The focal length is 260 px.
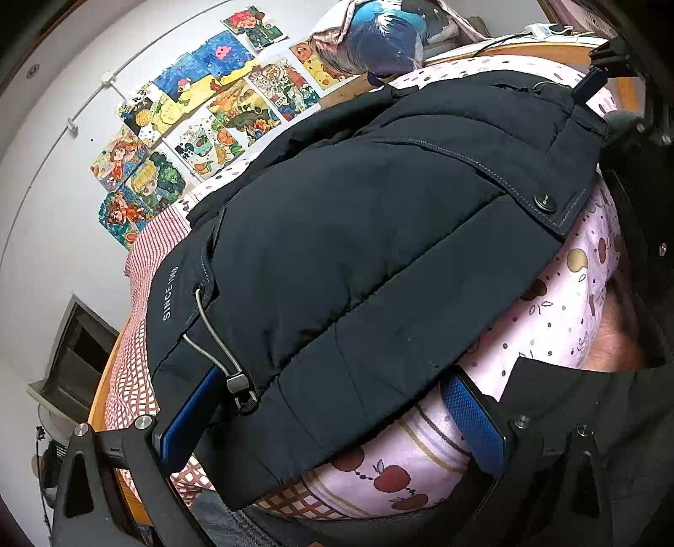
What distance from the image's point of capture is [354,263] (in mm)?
109

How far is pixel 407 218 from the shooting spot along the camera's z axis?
11.1cm

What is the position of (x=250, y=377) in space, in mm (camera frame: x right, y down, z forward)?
(-38, 38, 109)

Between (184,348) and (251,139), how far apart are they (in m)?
1.363

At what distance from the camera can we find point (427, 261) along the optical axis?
10.3 centimetres

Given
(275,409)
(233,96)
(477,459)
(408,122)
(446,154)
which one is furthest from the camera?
(233,96)

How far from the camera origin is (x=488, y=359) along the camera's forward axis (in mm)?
98

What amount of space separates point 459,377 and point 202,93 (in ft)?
4.987

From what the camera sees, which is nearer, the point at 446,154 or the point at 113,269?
the point at 446,154

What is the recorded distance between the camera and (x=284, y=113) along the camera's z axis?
1148 mm

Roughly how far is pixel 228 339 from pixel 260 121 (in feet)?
4.610

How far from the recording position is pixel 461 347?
0.278ft

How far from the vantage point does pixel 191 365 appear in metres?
0.120

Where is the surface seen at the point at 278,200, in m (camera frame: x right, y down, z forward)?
(-0.030, -0.052, 0.135)

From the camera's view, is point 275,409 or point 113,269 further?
point 113,269

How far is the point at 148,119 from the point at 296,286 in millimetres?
1463

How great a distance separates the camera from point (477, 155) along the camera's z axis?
0.391 feet
